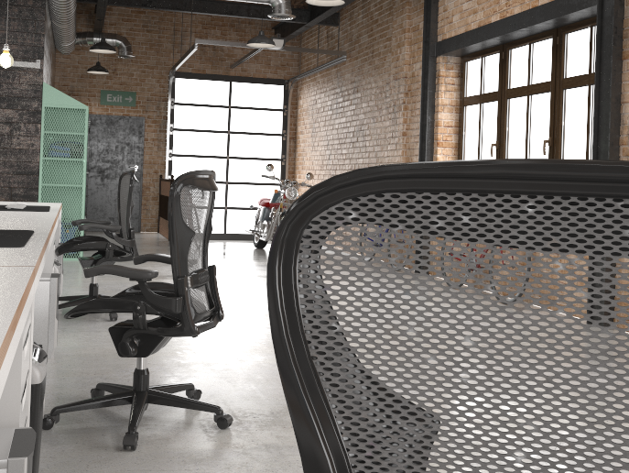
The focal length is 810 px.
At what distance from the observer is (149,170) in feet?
48.5

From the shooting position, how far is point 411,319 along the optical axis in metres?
0.80

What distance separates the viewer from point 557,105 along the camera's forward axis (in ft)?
24.5

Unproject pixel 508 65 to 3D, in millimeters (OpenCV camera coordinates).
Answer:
(2027, -1781, 8356)

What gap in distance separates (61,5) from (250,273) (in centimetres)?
403

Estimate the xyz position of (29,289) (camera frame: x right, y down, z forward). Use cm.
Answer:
(-76, 14, 218)

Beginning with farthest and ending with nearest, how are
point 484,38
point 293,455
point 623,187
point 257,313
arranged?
point 484,38 > point 257,313 > point 293,455 > point 623,187

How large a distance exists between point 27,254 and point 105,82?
12334mm

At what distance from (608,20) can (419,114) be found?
3.74 m

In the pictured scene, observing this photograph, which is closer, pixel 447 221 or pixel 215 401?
pixel 447 221

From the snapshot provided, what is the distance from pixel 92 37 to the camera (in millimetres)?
13164

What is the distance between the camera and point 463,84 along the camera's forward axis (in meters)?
9.31

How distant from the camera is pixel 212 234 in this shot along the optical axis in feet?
49.9

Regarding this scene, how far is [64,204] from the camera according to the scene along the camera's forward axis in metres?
9.95

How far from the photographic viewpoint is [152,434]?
338cm

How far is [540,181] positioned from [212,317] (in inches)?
115

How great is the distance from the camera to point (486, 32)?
27.0ft

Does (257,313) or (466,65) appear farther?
(466,65)

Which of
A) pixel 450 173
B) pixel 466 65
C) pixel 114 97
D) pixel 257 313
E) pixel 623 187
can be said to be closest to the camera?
pixel 623 187

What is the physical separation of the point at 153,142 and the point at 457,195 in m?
14.4

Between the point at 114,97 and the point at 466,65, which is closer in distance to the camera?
the point at 466,65

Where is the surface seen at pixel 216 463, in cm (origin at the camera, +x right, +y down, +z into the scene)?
(-36, 83, 307)

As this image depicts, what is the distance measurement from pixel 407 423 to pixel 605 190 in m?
0.29
